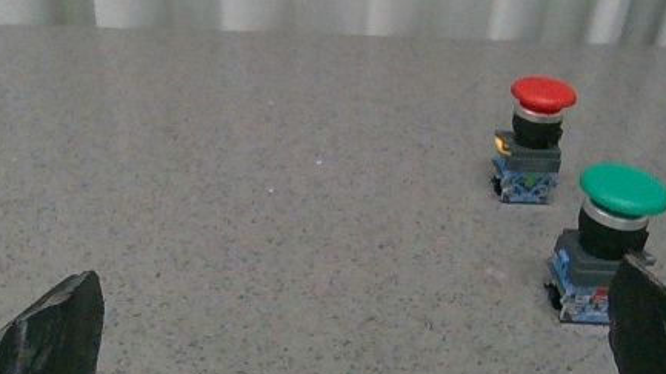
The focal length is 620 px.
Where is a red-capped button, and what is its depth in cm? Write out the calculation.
Position in the image: (543, 94)
Opposite edges: (511, 89), (576, 100)
Size in pixels = √((576 - 511)² + (100 - 89)²) = 66 px
Real size ≈ 3.8 cm
Depth = focal length · real size / size in pixels = 620 · 3.8 / 66 = 35.7 cm
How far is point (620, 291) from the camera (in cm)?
9.6
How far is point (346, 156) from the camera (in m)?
0.452
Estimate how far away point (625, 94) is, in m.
0.569
